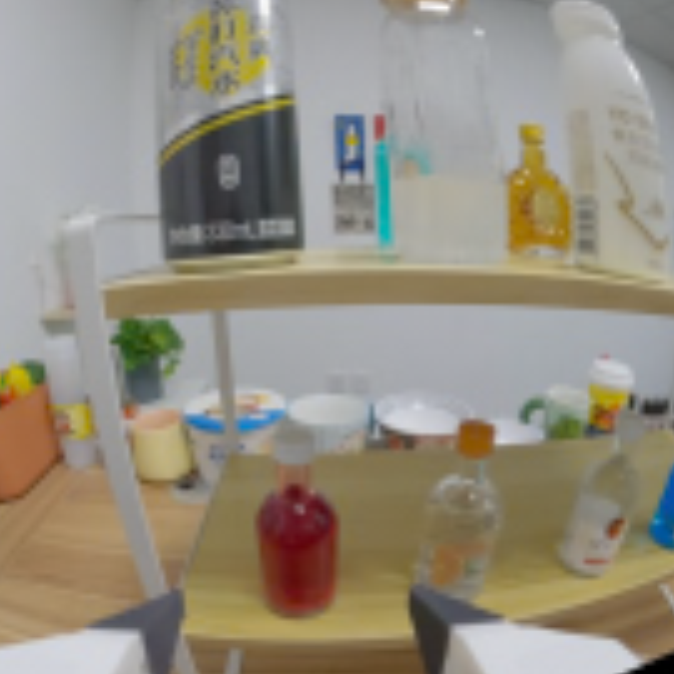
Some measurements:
is the surface at x=396, y=581 closer than 30 cm to the camera Yes.
i need the depth for the surface at x=277, y=97
(in centimetres) No need to be exact. Leave out the unit. 14
The surface at x=646, y=346 farther than the surface at x=581, y=277 by in centimetres? No need to be exact. Leave out the unit. 197
